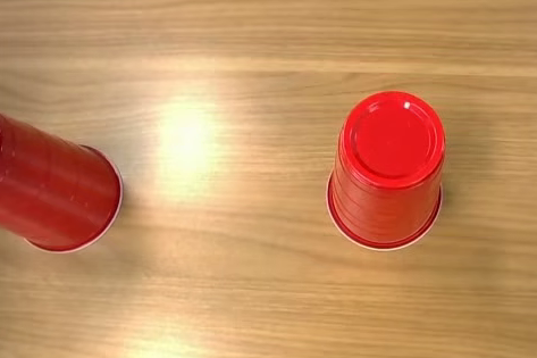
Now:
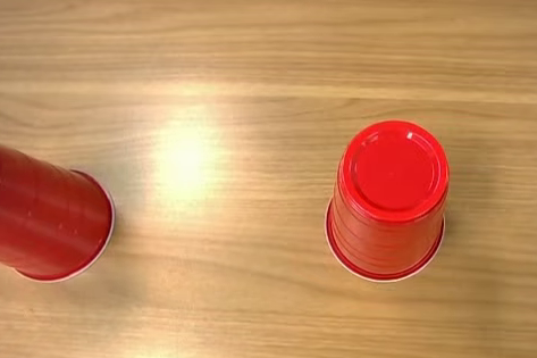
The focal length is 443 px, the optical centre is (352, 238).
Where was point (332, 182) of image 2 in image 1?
[332, 155]
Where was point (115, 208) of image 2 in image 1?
[122, 182]
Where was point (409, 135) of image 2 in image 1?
[406, 105]
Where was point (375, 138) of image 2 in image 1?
[374, 108]
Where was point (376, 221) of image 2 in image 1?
[375, 188]
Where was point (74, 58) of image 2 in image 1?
[78, 34]
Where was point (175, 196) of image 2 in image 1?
[180, 169]
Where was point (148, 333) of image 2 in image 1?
[157, 301]
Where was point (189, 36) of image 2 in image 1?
[190, 12]
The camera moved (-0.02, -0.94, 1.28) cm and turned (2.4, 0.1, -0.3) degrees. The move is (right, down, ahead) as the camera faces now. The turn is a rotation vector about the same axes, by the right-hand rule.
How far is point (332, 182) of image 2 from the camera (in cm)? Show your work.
Match in image 1: (332, 155)
Lens distortion: small
Without the rotation = (332, 155) rotated by (-2.4, -0.1, 0.3) degrees = (332, 174)
Disparity in y = 174 − 182 = -8 px, too small to triangulate
Estimated depth ≈ 36.8 cm
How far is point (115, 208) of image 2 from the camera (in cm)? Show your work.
Match in image 1: (122, 182)
Lens distortion: small
Without the rotation = (122, 182) rotated by (-2.4, -0.1, 0.3) degrees = (122, 200)
Disparity in y = 200 − 208 = -8 px, too small to triangulate
Estimated depth ≈ 36.7 cm
